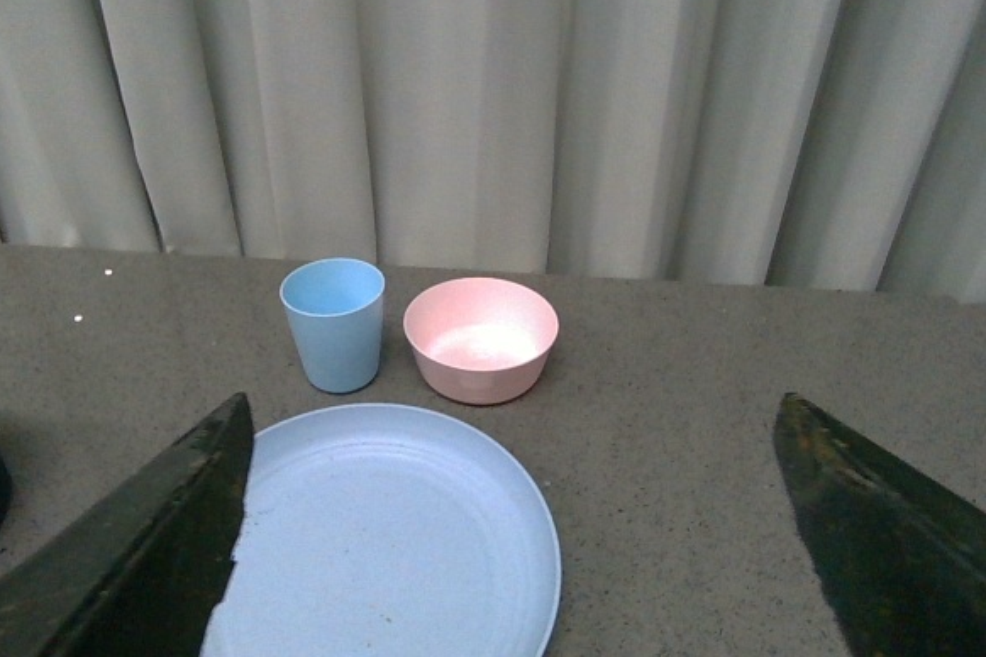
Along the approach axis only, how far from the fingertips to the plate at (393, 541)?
183 mm

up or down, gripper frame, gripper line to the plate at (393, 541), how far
Down by 272 mm

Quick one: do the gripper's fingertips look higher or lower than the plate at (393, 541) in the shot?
Higher

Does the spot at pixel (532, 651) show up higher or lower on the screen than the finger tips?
Lower

